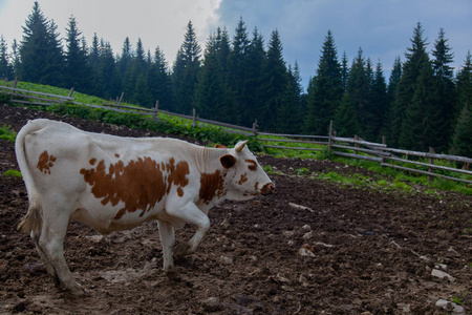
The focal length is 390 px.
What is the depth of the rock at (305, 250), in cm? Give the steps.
Opposite edges: (298, 251), (313, 251)
True size: about 20.4 cm
Apparent size = 313 - 298 = 15 px
Distance from the camera = focal length * true size / apparent size = 390 * 20.4 / 15 = 530.4 cm
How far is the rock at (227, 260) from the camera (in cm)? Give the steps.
Opposite edges: (219, 258), (233, 261)
True size: about 17.9 cm
Apparent size = sqrt((233 - 219)^2 + (261 - 258)^2) = 14 px
Distance from the camera = focal length * true size / apparent size = 390 * 17.9 / 14 = 498.6 cm
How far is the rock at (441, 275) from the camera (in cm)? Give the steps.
Opposite edges: (431, 271), (455, 280)
True size: about 31.6 cm
Apparent size = sqrt((455 - 431)^2 + (280 - 271)^2) = 26 px
Distance from the camera = focal length * true size / apparent size = 390 * 31.6 / 26 = 474.0 cm
